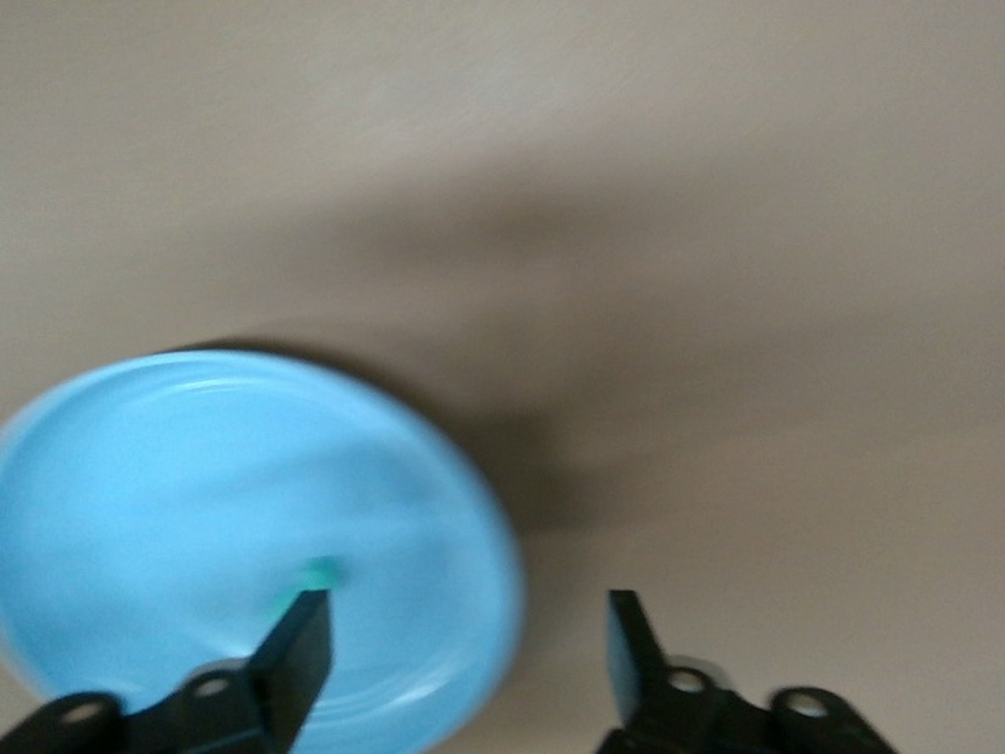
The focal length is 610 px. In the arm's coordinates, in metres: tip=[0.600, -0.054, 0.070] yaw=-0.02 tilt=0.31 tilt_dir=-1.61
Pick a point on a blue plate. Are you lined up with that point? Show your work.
Blue plate: pixel (157, 470)
Spot straight below the gripper: (478, 504)
Offset right in the image: about -0.121 m
Offset up in the image: about 0.005 m
Image right, in the arm's axes = (cos(yaw), sin(yaw)) = (cos(-0.02), sin(-0.02)) = (1.000, -0.020)
Image up, in the arm's axes = (-sin(yaw), cos(yaw)) = (0.020, 1.000)
Move = offset right * image right + offset up * image up = -0.121 * (1.000, -0.020) + 0.005 * (0.020, 1.000) = (-0.121, 0.007) m
New position = tip + move = (0.600, -0.054) + (-0.121, 0.007) = (0.479, -0.047) m
Length of the move = sqrt((-0.121)^2 + 0.007^2) = 0.121 m
Lined up (within 0.02 m)? 0.121 >= 0.02, so no
